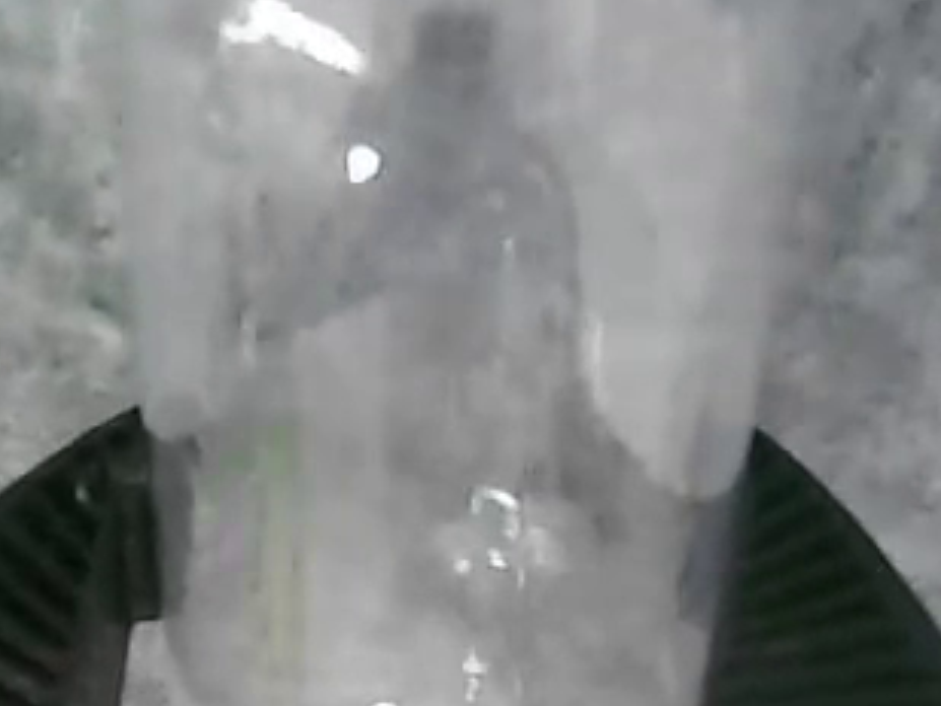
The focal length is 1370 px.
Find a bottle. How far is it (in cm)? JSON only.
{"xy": [461, 1], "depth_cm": 10.0}
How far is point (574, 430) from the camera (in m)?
0.12
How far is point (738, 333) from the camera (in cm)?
11.4
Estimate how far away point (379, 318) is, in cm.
11.2
